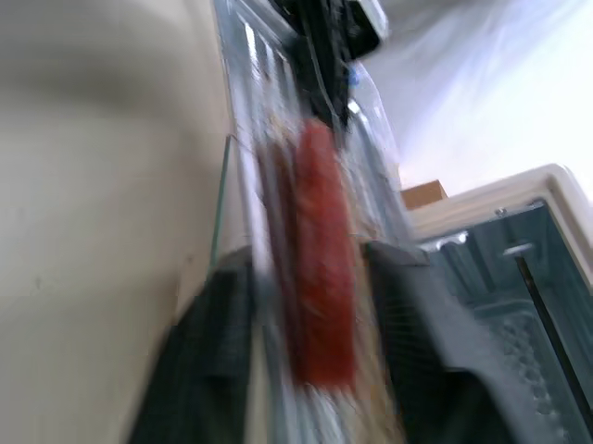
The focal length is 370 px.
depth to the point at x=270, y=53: 14 centimeters
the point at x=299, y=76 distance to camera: 15 centimeters
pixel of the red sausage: x=320, y=254
